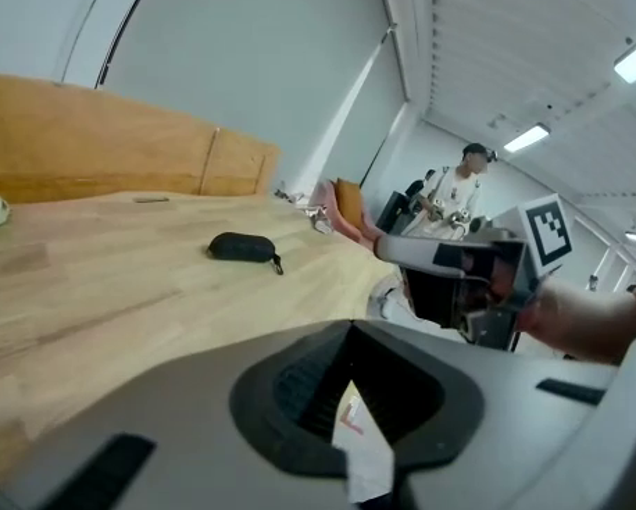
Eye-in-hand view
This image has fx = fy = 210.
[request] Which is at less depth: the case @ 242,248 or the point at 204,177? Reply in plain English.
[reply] Going with the case @ 242,248.
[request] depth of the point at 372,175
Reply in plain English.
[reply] The depth is 3.45 m.
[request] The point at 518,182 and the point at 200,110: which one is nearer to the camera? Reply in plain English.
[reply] The point at 200,110 is in front.
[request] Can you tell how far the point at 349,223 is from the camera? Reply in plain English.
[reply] Looks like 2.15 m.
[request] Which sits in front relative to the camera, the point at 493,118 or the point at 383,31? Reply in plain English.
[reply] Looks like the point at 383,31.
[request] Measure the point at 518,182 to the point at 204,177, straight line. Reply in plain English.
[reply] I'd say 4.80 m.
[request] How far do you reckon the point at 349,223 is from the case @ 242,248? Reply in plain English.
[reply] Around 1.76 m.
